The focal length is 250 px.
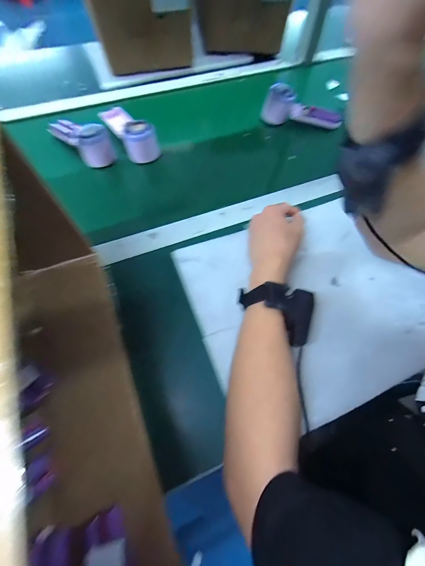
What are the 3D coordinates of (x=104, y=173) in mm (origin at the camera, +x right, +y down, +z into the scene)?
(-220, -223, 504)

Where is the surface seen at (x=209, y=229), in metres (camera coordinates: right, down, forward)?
(-0.005, -0.090, 0.418)

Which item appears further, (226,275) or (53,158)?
(53,158)

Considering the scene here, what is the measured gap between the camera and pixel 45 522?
0.785 feet

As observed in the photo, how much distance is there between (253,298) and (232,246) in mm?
116

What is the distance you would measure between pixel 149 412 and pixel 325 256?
1.090 feet

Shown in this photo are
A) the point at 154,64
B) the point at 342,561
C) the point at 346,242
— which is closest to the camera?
the point at 342,561

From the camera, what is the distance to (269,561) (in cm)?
18.7

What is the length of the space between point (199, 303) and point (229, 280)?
0.054 meters

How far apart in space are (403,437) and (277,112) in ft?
1.954

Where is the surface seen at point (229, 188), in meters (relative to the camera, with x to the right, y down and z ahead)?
(0.041, -0.223, 0.586)

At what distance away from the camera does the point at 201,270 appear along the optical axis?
0.359 m

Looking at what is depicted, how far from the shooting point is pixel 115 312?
34.3 cm

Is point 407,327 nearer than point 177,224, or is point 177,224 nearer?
point 407,327

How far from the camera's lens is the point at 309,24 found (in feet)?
2.005

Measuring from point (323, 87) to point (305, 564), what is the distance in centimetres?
91.2

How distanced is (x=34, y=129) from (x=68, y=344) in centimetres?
46.3

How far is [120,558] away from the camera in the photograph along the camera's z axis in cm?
22.1

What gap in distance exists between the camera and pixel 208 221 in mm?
424

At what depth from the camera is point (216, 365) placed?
0.999 ft

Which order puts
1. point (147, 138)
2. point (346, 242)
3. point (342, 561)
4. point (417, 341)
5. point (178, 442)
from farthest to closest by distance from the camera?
point (147, 138)
point (346, 242)
point (417, 341)
point (178, 442)
point (342, 561)

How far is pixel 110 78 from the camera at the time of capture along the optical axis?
0.610 m
